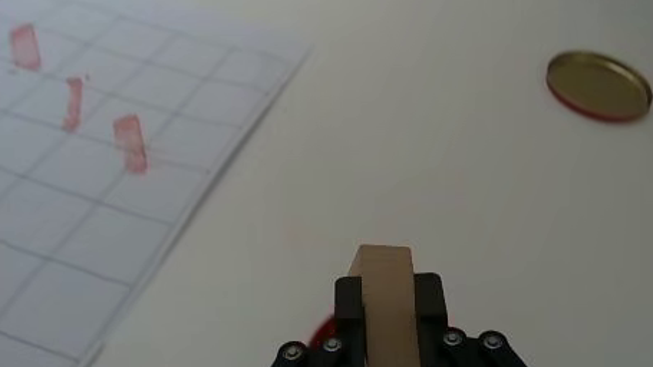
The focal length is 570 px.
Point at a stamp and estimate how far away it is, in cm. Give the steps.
Pixel: (383, 297)
Opposite edges: (366, 326), (416, 322)
Size in pixels = √((416 − 366)² + (326 − 322)²) = 50 px
Physical size ≈ 1.4 cm
Distance from the camera = focal length × physical size ÷ size in pixels = 570 × 1.4 ÷ 50 = 16.0 cm
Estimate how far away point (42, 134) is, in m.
0.279
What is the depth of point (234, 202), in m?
0.264
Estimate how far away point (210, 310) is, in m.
0.225
